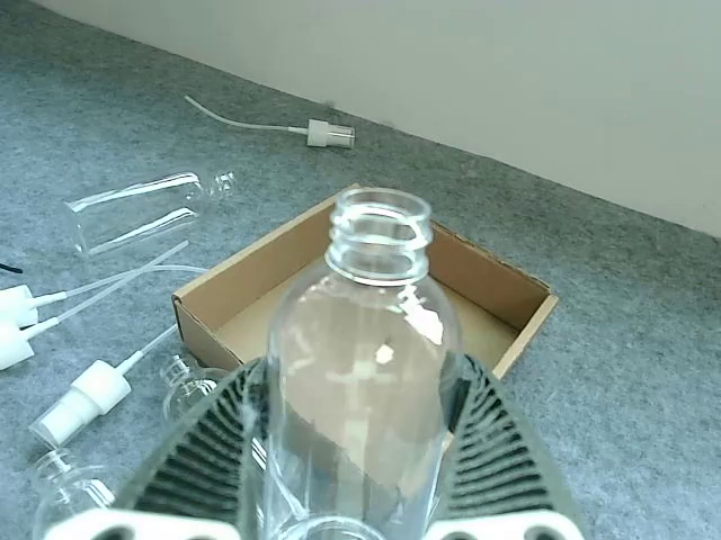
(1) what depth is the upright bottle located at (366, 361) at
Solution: The upright bottle located at (366, 361) appears at a camera distance of 0.105 metres.
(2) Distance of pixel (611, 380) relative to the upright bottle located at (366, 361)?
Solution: The vector from the upright bottle located at (366, 361) to pixel (611, 380) has a length of 0.256 metres.
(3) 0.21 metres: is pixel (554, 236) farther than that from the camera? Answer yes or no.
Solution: Yes
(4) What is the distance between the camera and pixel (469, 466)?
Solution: Pixel (469, 466) lies at roughly 0.091 metres from the camera.
